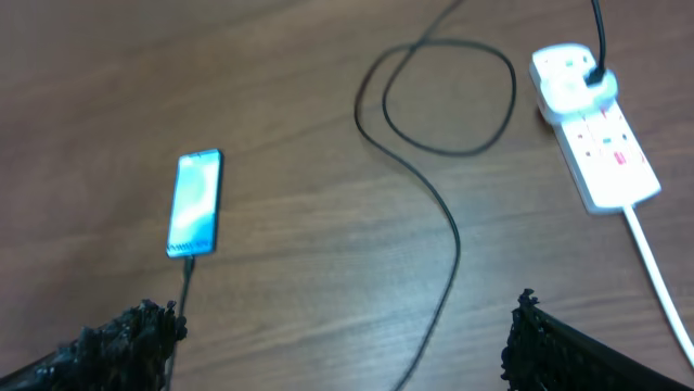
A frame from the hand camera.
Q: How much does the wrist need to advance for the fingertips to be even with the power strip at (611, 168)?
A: Around 267 millimetres forward.
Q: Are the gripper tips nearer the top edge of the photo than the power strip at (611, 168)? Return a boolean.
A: False.
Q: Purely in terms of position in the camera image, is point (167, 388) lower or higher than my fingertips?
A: In the camera image, point (167, 388) appears lower than the fingertips.
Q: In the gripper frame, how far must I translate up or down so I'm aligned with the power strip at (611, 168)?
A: Move the gripper 54 millimetres down.
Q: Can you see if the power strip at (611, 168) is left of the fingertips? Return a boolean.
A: False
